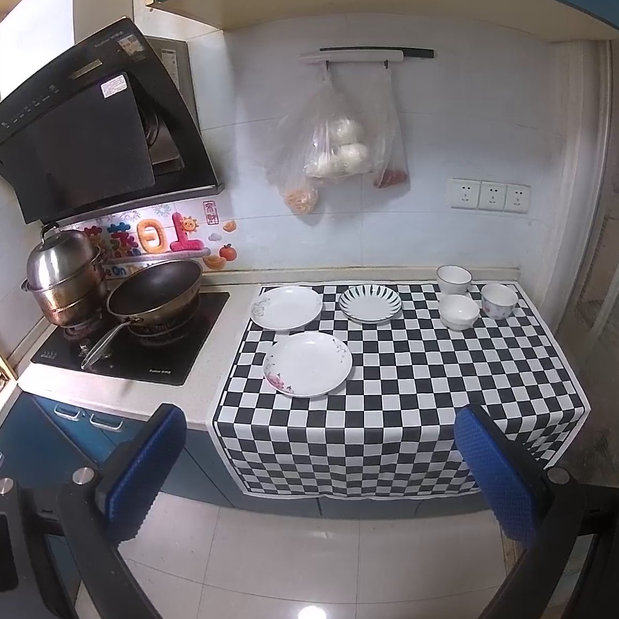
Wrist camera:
### Between the dark wok @ column 155, row 294 and the image centre, which has the larger pixel x-coordinate, the centre or the object?
the centre

### Measuring sideways from the dark wok @ column 155, row 294, which edge of the frame, left or right, could a ruler reach in the shortest distance?
left

### If you push the black-and-white checked cloth @ column 424, row 374 toward the centre of the photo, on which side of it are you, left or right?
right

